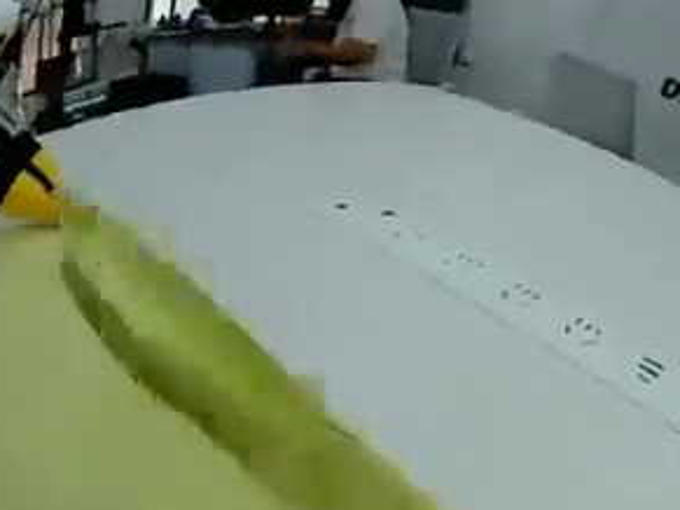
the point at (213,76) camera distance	210.7 cm
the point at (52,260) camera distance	26.5 cm
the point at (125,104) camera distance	231.7 cm
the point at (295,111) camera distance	64.0 cm
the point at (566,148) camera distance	66.4 cm
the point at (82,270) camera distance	25.0 cm
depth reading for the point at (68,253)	27.0 cm
